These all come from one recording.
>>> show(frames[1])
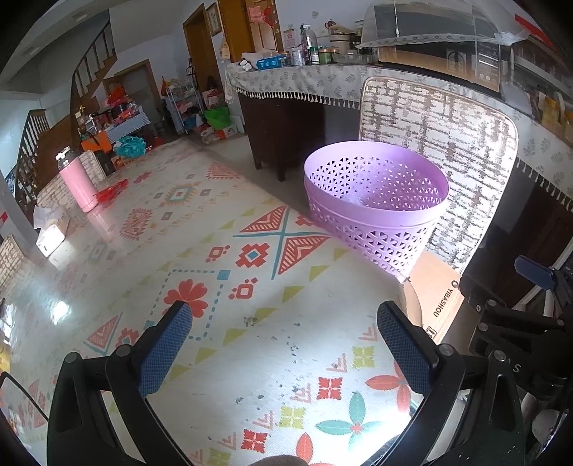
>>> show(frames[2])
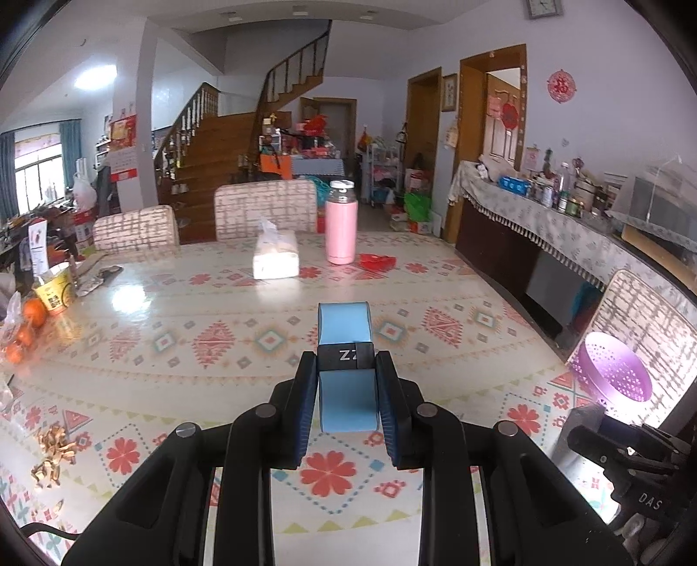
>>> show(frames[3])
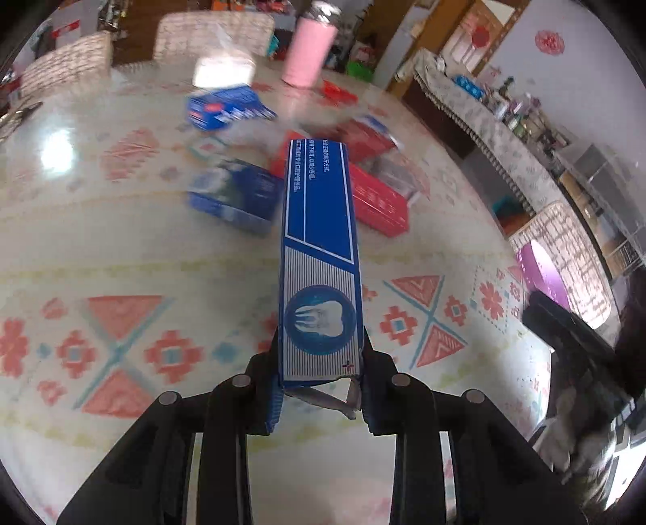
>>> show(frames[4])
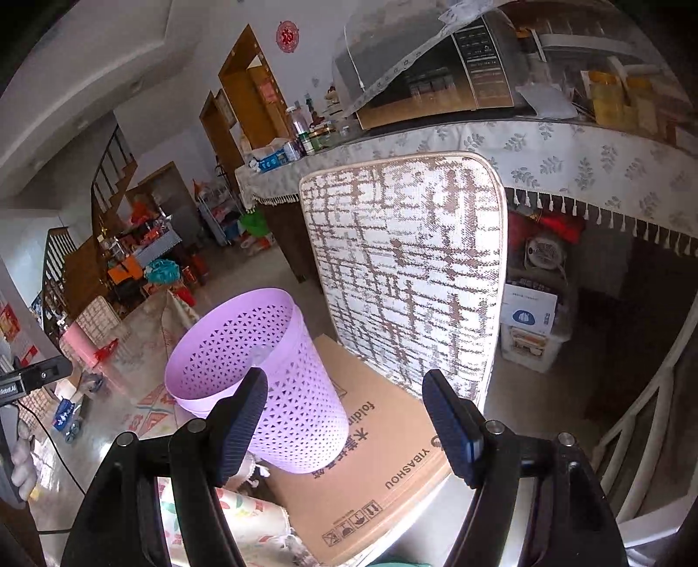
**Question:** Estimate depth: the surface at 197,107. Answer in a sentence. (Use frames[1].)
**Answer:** From the lens, the surface at 197,107 is about 321.6 cm away.

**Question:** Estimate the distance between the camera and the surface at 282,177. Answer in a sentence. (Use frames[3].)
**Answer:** The surface at 282,177 appears at a camera distance of 19.2 cm.

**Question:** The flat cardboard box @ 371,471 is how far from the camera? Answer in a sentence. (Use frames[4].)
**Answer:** The camera sees the flat cardboard box @ 371,471 at a depth of 35.7 cm.

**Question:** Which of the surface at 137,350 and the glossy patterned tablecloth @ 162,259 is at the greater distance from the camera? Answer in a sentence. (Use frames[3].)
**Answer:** Between the surface at 137,350 and the glossy patterned tablecloth @ 162,259, the greater distance from the camera belongs to the glossy patterned tablecloth @ 162,259.

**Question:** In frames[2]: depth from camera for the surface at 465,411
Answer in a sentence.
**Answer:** The camera is separated from the surface at 465,411 by 28.4 cm.

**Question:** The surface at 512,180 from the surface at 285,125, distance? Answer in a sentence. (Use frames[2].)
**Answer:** The surface at 512,180 and the surface at 285,125 are 281.0 cm apart.

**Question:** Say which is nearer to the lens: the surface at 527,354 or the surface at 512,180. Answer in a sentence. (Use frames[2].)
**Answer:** Measured from the camera, the closer of the surface at 527,354 and the surface at 512,180 is the surface at 527,354.

